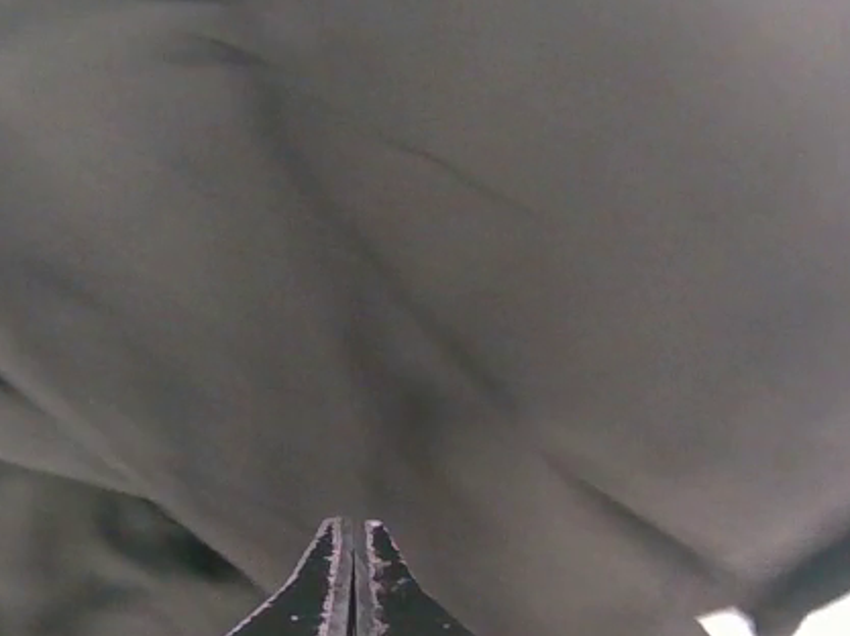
What's the forward offset of the black cloth located at (575, 263) from the fingertips along the tool axis? Roughly is fine.
About 8 centimetres

In this wrist-cam shot, is the black cloth located at (575, 263) right of the fingers? True or false?
True

